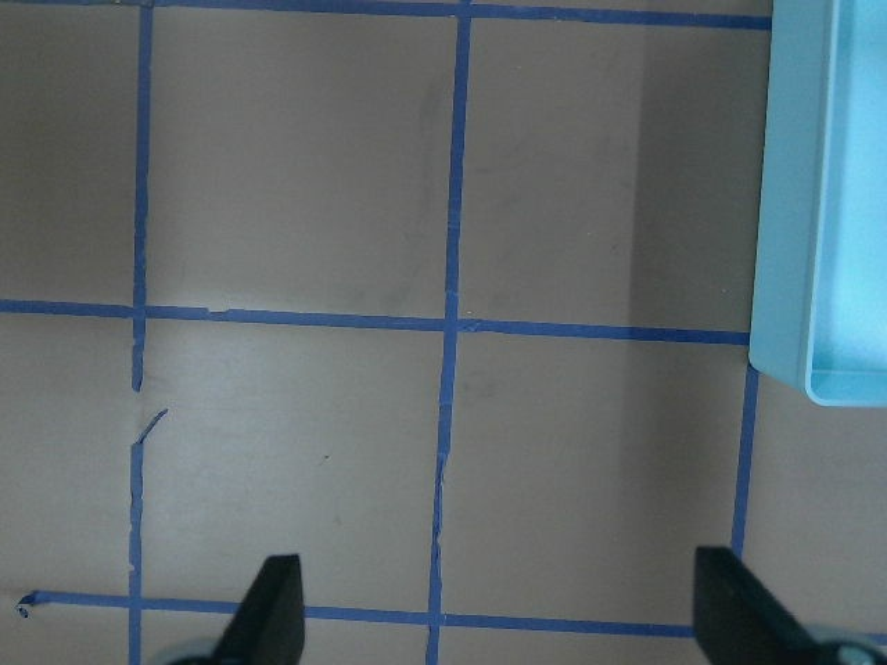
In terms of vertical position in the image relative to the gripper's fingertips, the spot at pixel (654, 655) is further down.
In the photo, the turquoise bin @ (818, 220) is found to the right of the gripper.
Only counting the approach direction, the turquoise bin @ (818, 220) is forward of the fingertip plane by 0.25 meters.
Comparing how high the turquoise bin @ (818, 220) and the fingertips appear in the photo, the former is higher.
